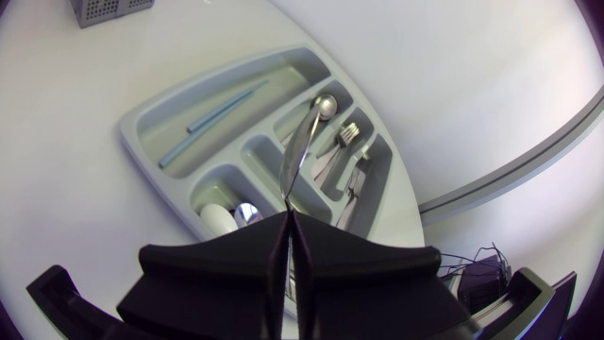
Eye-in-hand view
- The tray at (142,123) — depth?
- Roughly 160 millimeters
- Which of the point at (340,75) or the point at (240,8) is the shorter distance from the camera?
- The point at (240,8)
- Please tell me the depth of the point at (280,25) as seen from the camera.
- Roughly 483 millimeters
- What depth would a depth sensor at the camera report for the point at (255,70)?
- Roughly 294 millimeters
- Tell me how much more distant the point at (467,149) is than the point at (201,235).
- Roughly 428 millimeters
